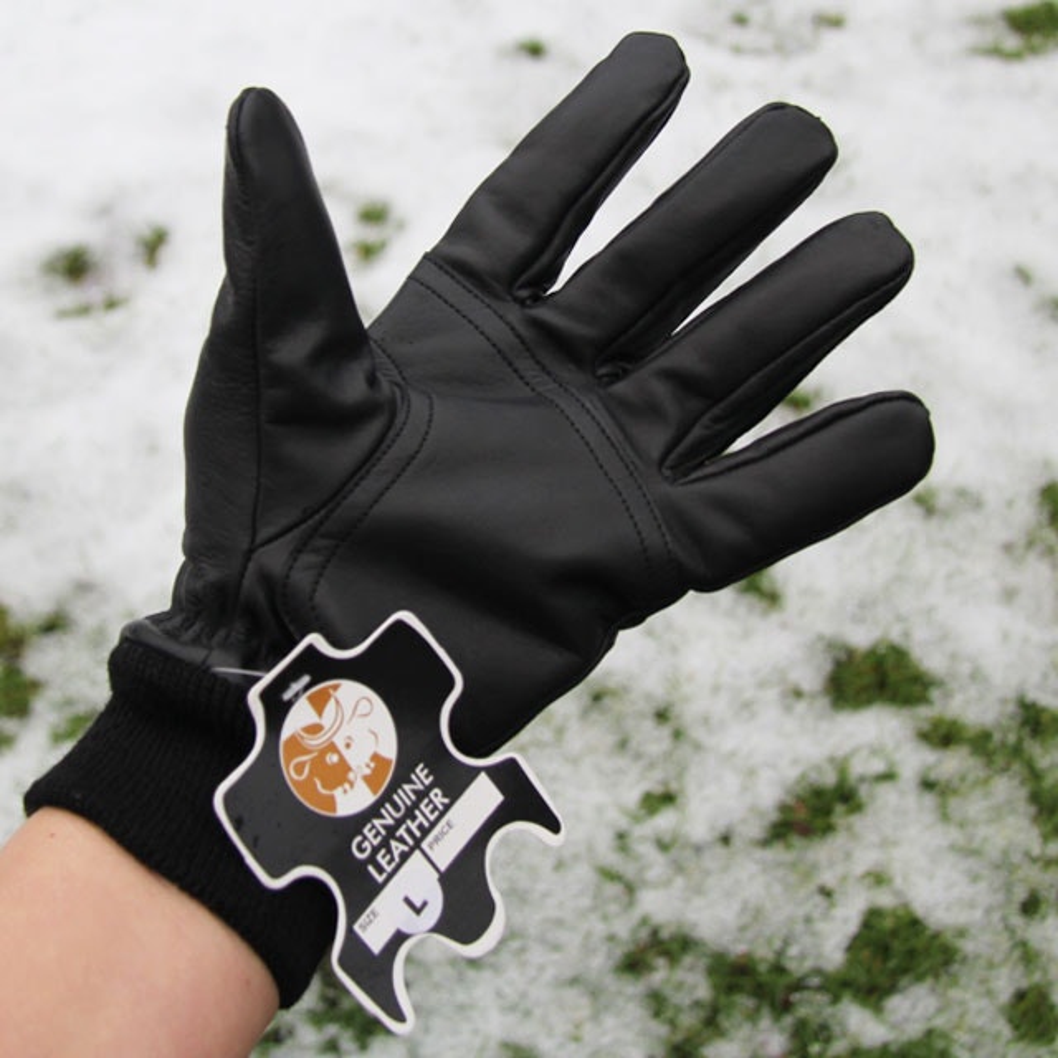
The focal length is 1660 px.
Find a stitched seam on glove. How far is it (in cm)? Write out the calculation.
Pixel: (562, 410)
Opposite edges: (430, 255), (675, 576)
Apparent span = sqrt((675 - 430)^2 + (576 - 255)^2) = 404 px
Actual span ≈ 10.8 cm
Depth = focal length * actual span / apparent span = 1660 * 10.8 / 404 = 44.4 cm
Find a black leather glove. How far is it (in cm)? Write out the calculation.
Pixel: (508, 419)
Opposite edges: (32, 802), (885, 220)
Apparent span = sqrt((885 - 32)^2 + (802 - 220)^2) = 1033 px
Actual span ≈ 27.2 cm
Depth = focal length * actual span / apparent span = 1660 * 27.2 / 1033 = 43.7 cm
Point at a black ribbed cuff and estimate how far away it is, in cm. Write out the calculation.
Pixel: (174, 804)
Opposite edges: (111, 655), (306, 986)
Apparent span = sqrt((306 - 111)^2 + (986 - 655)^2) = 384 px
Actual span ≈ 9.3 cm
Depth = focal length * actual span / apparent span = 1660 * 9.3 / 384 = 40.2 cm
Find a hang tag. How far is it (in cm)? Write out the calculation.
Pixel: (379, 804)
Opposite edges: (319, 635), (412, 1022)
Apparent span = sqrt((412 - 319)^2 + (1022 - 635)^2) = 398 px
Actual span ≈ 9.3 cm
Depth = focal length * actual span / apparent span = 1660 * 9.3 / 398 = 38.8 cm
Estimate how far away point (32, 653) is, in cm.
53.0
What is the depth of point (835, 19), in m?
0.655
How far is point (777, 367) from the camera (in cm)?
44.4
